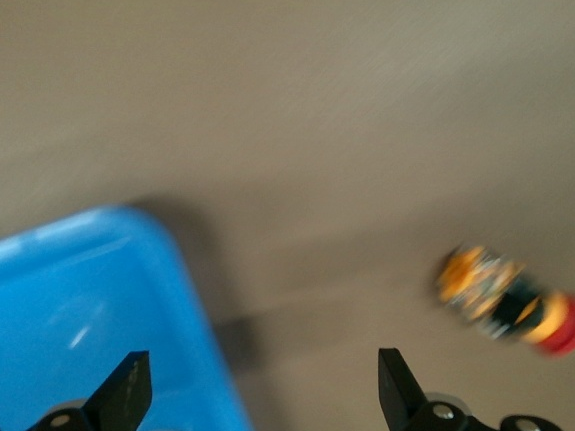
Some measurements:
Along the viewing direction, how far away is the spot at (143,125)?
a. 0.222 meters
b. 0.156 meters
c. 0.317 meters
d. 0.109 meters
a

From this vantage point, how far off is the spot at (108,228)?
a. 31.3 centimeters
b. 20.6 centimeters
b

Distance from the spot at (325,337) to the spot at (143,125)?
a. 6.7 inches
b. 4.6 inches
a

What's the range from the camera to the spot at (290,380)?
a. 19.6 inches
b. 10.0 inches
b

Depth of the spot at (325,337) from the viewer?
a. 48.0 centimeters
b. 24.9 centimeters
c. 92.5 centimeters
b

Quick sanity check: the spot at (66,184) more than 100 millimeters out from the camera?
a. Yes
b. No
a

